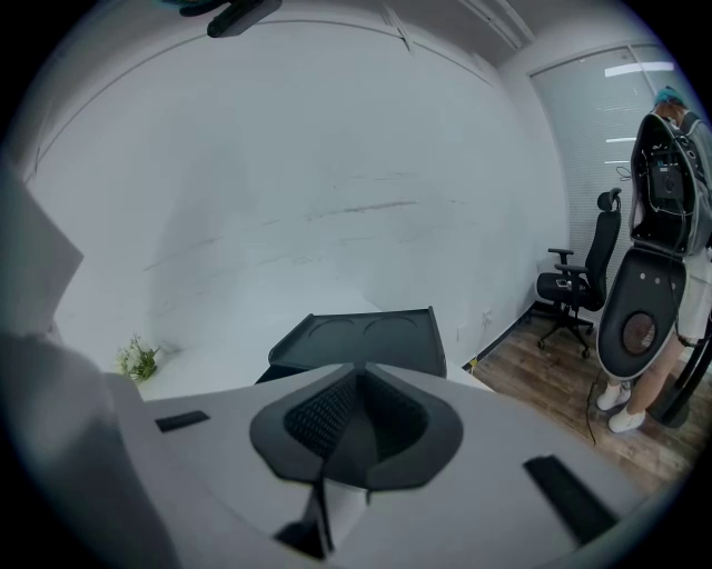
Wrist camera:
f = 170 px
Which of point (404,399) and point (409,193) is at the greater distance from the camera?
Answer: point (409,193)
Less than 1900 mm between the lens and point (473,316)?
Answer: yes
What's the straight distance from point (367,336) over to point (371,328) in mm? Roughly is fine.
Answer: 21 mm
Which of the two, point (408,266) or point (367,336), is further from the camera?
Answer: point (408,266)
